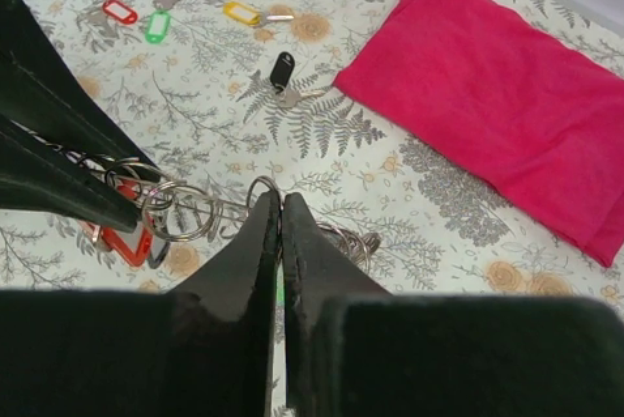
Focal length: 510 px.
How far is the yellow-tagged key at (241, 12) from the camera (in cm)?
62.5
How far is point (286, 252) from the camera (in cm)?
10.2
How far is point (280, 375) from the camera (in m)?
0.078
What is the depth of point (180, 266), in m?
0.449
